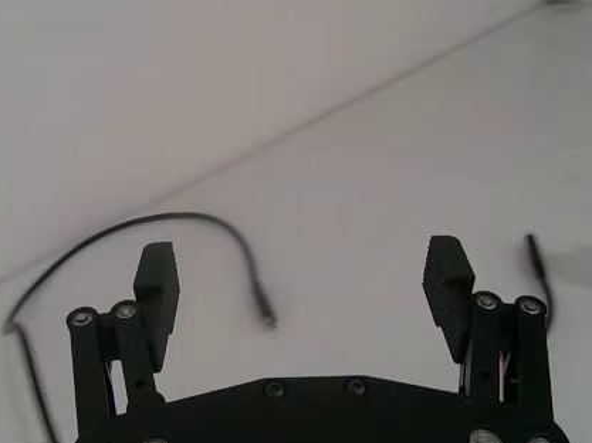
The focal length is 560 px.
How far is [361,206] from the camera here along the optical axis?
48.7cm

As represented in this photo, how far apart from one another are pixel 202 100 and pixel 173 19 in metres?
0.087

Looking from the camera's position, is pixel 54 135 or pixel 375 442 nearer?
pixel 375 442

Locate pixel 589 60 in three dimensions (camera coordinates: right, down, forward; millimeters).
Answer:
(333, -183, 638)

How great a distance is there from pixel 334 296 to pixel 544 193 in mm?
184

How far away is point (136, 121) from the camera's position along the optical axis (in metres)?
0.555

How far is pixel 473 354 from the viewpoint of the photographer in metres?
0.136

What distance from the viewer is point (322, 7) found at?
64.3 centimetres

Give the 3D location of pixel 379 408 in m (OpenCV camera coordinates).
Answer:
(0.016, 0.035, 0.105)

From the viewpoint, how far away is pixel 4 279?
514 millimetres

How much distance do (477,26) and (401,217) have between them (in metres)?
0.499

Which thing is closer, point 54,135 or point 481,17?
point 54,135

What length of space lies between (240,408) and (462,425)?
4.1 centimetres

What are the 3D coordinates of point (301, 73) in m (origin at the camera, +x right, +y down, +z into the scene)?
(0.006, -0.174, 0.657)

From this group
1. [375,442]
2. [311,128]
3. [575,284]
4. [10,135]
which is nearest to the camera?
[375,442]

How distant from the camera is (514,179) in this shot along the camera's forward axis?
459mm

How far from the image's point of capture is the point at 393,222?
1.483 ft

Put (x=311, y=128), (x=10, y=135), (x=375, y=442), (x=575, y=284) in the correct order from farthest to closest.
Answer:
(x=311, y=128) → (x=10, y=135) → (x=575, y=284) → (x=375, y=442)

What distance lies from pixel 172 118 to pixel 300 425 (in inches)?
20.21

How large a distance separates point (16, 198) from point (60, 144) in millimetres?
63

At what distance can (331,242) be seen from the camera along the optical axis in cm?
45.1

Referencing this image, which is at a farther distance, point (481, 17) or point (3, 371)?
point (481, 17)

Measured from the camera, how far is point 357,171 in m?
0.543
